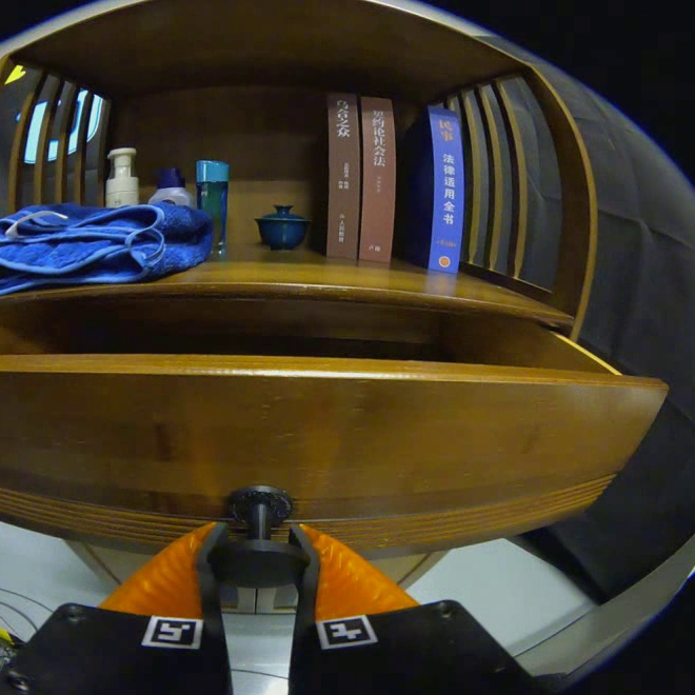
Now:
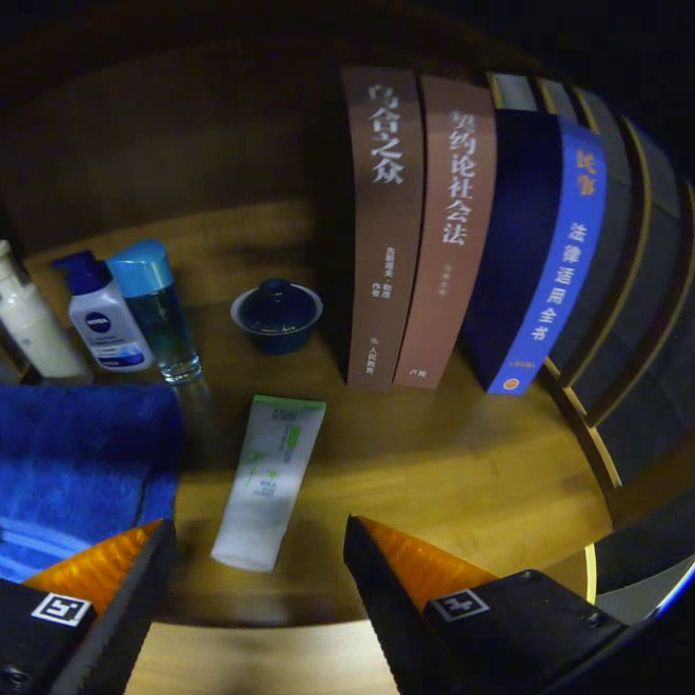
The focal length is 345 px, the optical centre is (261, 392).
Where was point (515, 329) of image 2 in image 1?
[430, 217]
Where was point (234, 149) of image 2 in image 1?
[270, 147]
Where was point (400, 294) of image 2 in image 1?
[354, 187]
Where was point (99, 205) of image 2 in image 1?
[180, 166]
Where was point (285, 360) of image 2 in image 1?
[286, 253]
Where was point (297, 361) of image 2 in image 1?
[294, 253]
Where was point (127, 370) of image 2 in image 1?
hidden
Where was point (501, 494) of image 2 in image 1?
[447, 284]
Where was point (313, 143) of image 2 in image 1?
[315, 150]
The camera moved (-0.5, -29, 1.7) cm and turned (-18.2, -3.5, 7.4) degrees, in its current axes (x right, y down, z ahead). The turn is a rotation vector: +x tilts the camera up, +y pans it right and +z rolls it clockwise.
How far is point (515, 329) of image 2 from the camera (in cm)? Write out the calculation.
In image 1: (430, 217)
Lens distortion: too large to triangulate
Estimated depth ~ 19.1 cm
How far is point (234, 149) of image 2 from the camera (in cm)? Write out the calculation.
In image 1: (270, 147)
Lens distortion: too large to triangulate
Estimated depth ~ 22.9 cm
